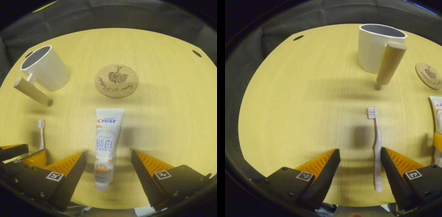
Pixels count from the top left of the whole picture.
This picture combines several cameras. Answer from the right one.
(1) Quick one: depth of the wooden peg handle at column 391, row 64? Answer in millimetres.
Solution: ~84 millimetres
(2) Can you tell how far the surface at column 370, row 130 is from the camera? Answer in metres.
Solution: ~0.131 metres
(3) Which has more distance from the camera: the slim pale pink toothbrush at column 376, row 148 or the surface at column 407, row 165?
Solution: the slim pale pink toothbrush at column 376, row 148
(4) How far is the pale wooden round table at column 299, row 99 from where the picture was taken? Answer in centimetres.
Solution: ~17.5 centimetres
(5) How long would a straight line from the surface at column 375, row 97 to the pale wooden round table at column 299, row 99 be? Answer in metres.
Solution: ~0.139 metres
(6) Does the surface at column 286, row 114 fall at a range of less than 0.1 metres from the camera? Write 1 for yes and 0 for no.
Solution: 0
